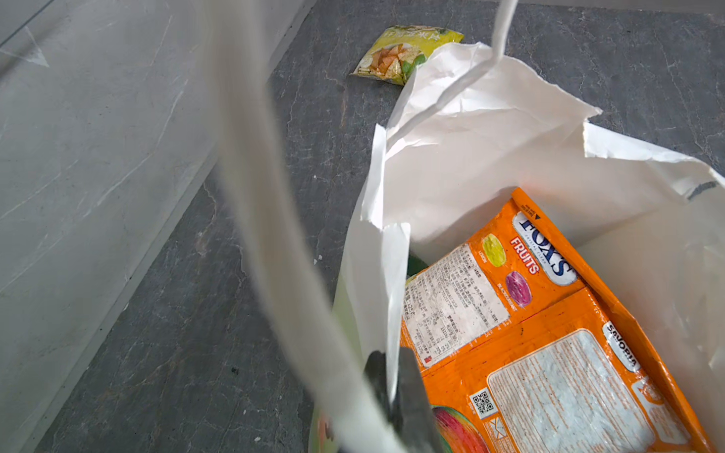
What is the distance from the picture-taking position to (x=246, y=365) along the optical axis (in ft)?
1.24

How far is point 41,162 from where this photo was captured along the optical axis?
0.36 meters

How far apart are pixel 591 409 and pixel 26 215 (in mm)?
497

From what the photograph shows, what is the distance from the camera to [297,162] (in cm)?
46.5

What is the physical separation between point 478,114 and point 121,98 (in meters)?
0.43

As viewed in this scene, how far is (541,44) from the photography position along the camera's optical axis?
44.4 cm

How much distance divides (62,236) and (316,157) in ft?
0.93

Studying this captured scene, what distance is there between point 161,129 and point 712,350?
55.6 cm

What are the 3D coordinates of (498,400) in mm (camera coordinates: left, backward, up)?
(-80, -198, -92)

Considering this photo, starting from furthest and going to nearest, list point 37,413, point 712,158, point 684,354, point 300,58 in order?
1. point 300,58
2. point 37,413
3. point 712,158
4. point 684,354

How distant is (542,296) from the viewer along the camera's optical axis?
0.19 metres

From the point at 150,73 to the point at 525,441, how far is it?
51.2 centimetres

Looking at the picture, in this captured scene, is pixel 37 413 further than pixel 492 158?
Yes

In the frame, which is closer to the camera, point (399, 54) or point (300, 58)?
point (399, 54)

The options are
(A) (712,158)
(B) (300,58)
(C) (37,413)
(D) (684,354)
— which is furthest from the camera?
(B) (300,58)

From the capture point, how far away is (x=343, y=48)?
535mm

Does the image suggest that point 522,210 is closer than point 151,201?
Yes

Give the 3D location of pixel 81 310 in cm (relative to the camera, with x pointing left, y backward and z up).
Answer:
(32.2, -43.3, -8.6)

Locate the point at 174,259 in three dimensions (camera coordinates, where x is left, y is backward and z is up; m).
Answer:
(0.234, -0.451, -0.034)

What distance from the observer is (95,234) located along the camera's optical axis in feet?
1.39

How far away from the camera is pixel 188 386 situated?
1.265ft

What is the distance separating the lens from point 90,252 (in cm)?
42.4

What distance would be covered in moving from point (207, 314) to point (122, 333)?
104 mm
